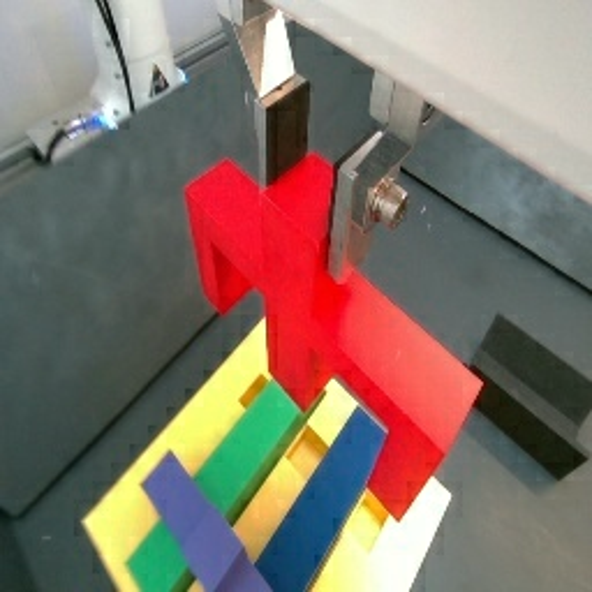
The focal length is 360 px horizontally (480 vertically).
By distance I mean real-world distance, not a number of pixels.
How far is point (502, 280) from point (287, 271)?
0.472 m

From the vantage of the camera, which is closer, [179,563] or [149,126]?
[179,563]

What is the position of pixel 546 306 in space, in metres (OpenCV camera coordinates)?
(0.354, 0.008, 0.492)

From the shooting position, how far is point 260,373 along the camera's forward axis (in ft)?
1.247

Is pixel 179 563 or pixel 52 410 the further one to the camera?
pixel 52 410

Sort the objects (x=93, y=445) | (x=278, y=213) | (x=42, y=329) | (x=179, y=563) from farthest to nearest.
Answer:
(x=93, y=445)
(x=42, y=329)
(x=179, y=563)
(x=278, y=213)

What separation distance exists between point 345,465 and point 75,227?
0.332 meters

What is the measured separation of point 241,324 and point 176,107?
0.723 feet

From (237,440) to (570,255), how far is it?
0.503m

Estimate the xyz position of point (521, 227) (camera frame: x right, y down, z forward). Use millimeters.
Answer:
(348, -80, 538)

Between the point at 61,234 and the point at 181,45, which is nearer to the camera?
the point at 61,234

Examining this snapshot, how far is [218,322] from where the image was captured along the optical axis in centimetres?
47.8

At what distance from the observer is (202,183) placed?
201 millimetres

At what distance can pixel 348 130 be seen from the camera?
61.1 cm

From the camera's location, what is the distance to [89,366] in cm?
39.2

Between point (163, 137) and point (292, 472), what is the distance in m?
0.328

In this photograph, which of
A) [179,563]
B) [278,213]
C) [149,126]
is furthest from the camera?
[149,126]

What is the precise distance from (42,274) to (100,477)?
0.171 metres

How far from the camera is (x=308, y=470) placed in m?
0.355

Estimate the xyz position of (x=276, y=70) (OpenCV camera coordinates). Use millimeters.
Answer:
(-5, -62, 130)

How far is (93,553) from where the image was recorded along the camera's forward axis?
347mm

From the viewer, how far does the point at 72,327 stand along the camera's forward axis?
0.384 m

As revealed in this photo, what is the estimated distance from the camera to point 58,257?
1.238 ft
